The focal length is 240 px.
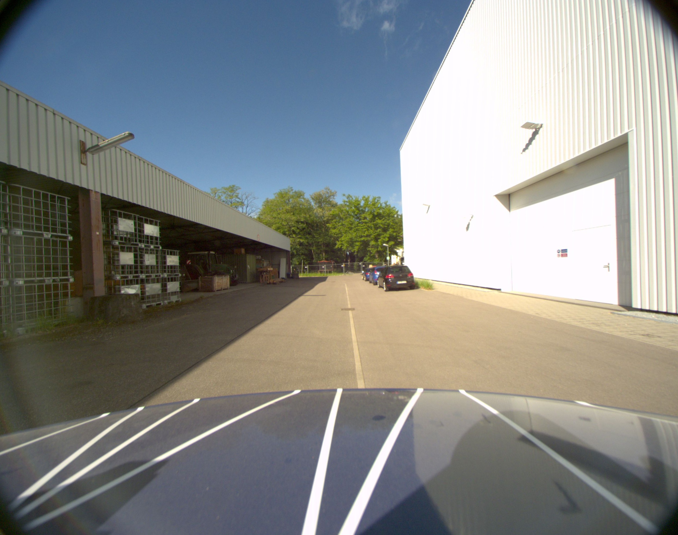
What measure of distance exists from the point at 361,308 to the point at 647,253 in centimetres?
780

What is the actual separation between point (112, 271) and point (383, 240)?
116ft

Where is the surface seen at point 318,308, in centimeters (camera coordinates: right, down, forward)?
(-87, 157, 970)

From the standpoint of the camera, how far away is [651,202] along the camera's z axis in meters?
5.29

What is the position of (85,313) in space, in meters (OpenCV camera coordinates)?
(-7.45, 1.27, 6.97)

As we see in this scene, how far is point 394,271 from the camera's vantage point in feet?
44.3

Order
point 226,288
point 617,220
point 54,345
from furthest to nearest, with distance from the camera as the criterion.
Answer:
point 226,288, point 617,220, point 54,345

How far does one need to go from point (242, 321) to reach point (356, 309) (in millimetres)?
4244

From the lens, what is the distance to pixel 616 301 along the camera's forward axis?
663 cm

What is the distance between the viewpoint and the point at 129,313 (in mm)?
6973

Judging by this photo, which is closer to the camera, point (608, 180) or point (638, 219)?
point (638, 219)

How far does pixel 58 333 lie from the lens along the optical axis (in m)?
6.07

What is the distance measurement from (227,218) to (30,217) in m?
9.73

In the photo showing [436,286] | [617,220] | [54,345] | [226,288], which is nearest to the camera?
[54,345]

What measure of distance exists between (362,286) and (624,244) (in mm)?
13868

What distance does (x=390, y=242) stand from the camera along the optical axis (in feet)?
136

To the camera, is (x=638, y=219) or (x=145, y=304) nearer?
(x=638, y=219)

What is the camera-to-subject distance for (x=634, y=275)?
562 centimetres

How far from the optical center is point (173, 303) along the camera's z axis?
1030cm

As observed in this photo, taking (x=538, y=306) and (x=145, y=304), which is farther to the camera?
(x=145, y=304)

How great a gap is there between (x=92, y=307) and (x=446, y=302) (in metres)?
11.6

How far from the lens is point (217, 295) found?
1419cm

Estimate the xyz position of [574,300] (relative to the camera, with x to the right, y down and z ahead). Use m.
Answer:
(7.72, 1.00, 7.85)
